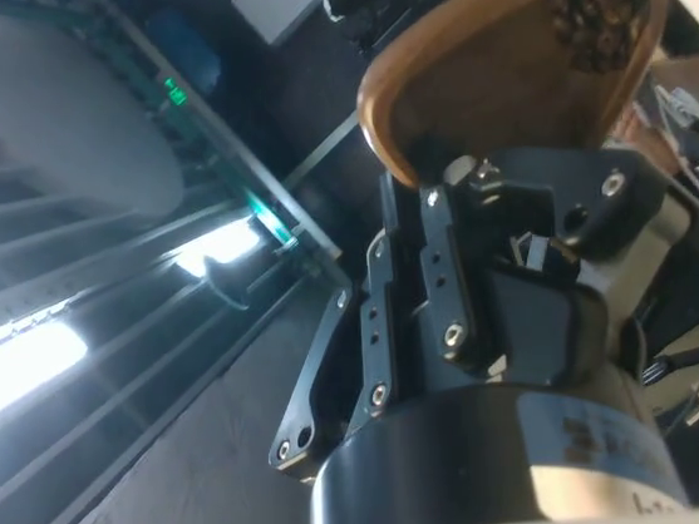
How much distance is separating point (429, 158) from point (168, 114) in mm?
4608

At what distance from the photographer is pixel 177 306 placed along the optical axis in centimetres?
330.1

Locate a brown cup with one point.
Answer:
[501, 59]

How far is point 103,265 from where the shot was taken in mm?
2946

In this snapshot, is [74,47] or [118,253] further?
[74,47]

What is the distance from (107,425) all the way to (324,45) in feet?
9.497

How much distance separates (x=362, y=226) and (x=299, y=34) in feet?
4.077

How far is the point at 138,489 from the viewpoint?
2363 millimetres

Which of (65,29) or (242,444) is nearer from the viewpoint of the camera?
(242,444)

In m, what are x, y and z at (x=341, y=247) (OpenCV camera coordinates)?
(-0.048, -0.091, 4.808)

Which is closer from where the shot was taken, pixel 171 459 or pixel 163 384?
pixel 171 459

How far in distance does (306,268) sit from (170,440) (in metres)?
2.080

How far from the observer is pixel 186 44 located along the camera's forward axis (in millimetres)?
4607

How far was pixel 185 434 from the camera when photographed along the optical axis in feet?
8.921

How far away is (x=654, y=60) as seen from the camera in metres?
1.230

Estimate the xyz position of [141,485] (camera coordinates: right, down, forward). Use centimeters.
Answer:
(-65.4, 70.4, 238.1)

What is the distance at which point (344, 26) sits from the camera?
169.17 inches

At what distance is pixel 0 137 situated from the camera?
313.4 cm
